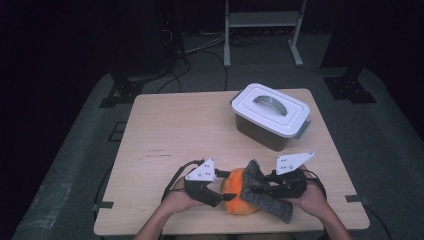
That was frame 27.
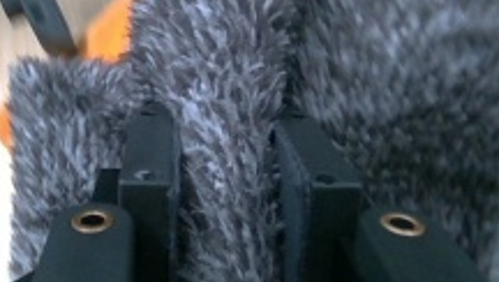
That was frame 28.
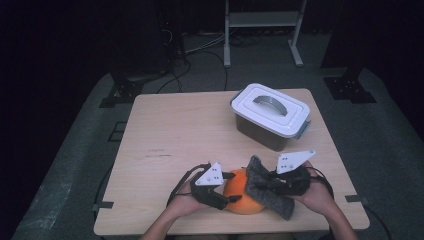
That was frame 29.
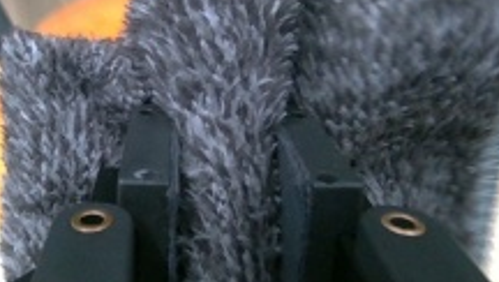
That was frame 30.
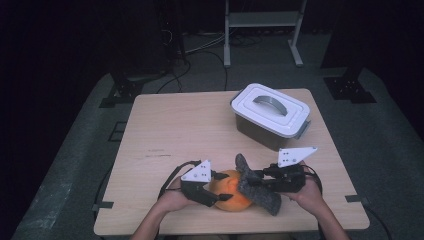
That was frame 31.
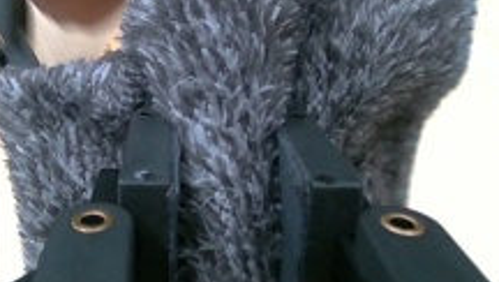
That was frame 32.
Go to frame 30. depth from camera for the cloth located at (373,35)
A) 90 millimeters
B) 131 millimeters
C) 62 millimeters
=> A
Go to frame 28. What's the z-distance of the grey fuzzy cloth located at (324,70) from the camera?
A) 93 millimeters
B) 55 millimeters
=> A
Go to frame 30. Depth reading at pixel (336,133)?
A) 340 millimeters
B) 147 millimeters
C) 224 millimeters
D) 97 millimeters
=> D
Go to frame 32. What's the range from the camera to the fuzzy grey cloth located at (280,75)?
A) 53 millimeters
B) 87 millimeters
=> B
